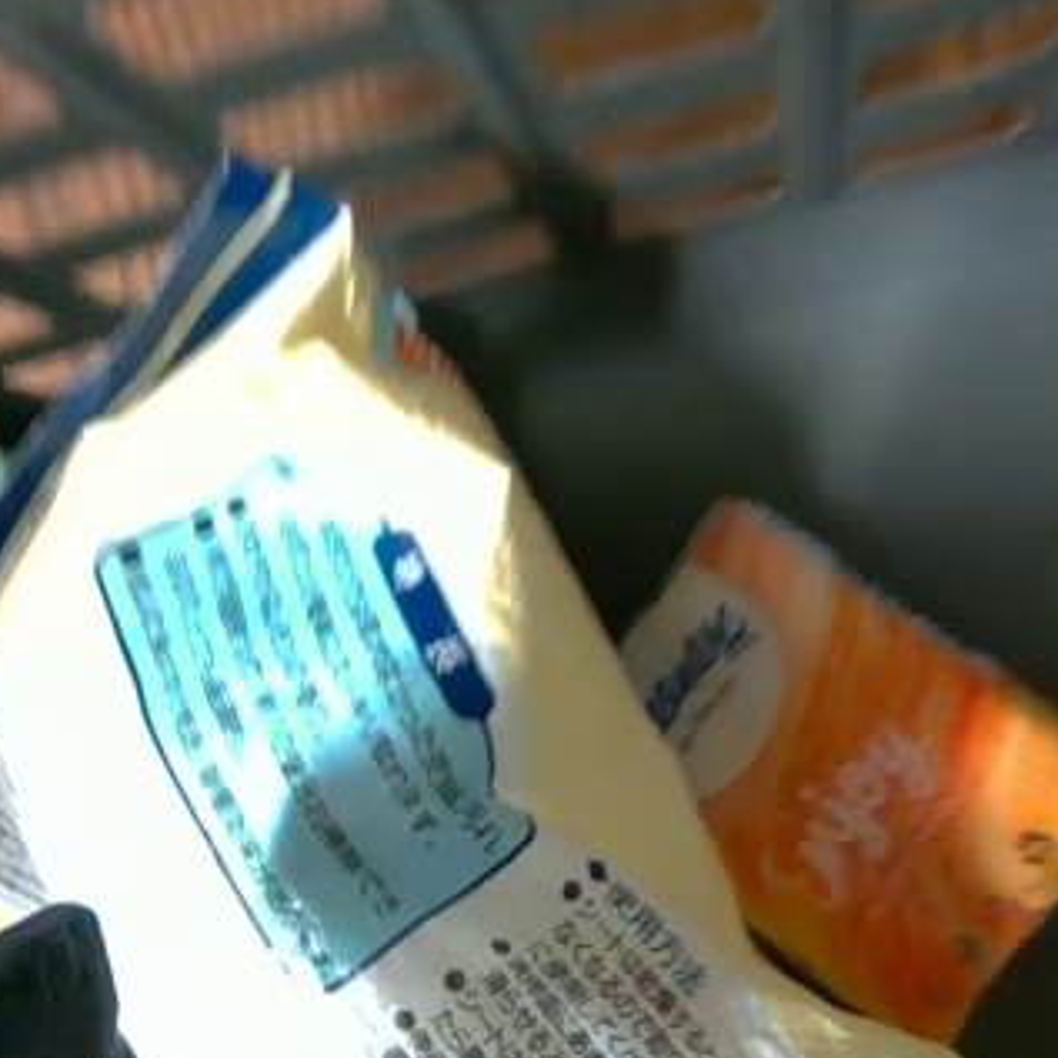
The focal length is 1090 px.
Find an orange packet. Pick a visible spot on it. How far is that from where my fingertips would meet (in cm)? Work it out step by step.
Where the fingertips would meet: pixel (614, 973), depth ≈ 9.5 cm
Orange packet: pixel (909, 799), depth ≈ 15.5 cm
Ahead = object depth - fingertip depth = 15.5 - 9.5 = 6.0 cm
Right of the fingertips ≈ 4.2 cm
Down from the fingertips ≈ -0.4 cm
Total distance = sqrt(ahead^2 + right^2 + down^2) = sqrt(6.0^2 + 4.2^2 + (-0.4)^2) = 7.3 cm
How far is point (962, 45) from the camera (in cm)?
13.2
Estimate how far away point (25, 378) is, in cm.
17.8
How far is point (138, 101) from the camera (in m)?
0.111
